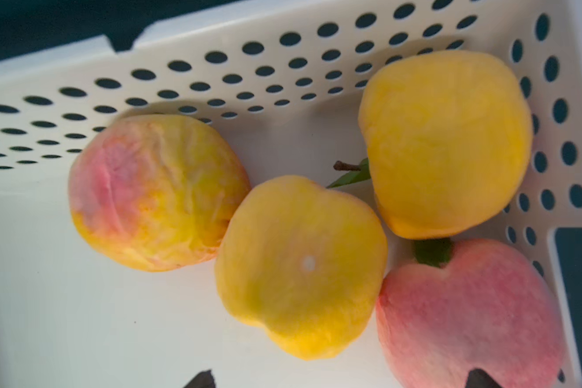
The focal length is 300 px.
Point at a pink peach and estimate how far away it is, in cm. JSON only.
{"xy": [469, 324], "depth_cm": 11.5}
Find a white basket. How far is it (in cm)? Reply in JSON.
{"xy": [232, 67], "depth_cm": 12.4}
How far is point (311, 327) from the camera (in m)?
0.12
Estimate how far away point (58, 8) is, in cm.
18.7
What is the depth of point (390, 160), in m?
0.12
